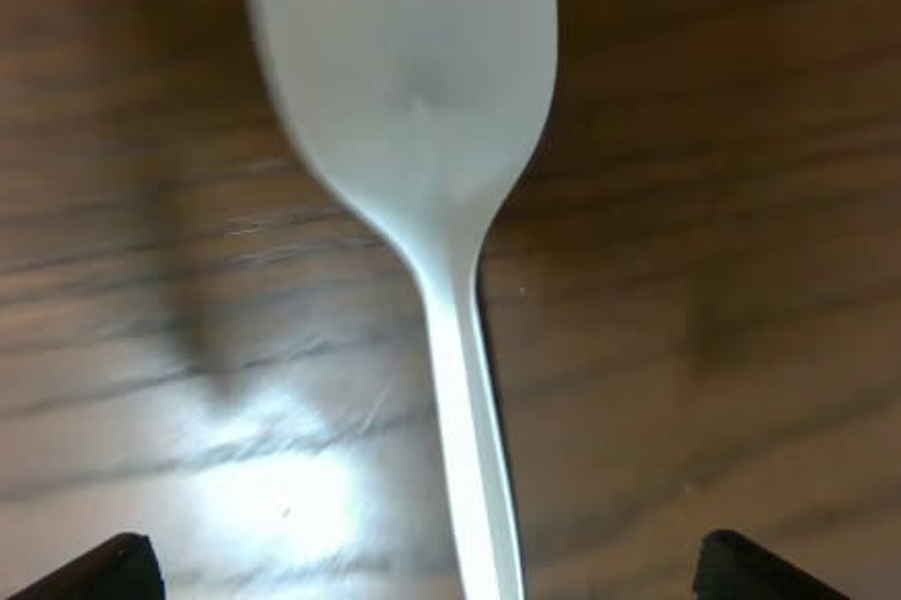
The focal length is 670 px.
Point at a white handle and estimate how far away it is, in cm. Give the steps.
Position in the image: (484, 518)
Edge pixels: (446, 488), (507, 478)
Apparent size = √((507 - 446)² + (488 - 478)²) = 62 px
Physical size ≈ 1.1 cm
Distance = focal length × physical size / apparent size = 670 × 1.1 / 62 = 11.9 cm
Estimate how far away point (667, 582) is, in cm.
13.7
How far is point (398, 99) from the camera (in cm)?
9.8
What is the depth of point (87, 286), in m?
0.106
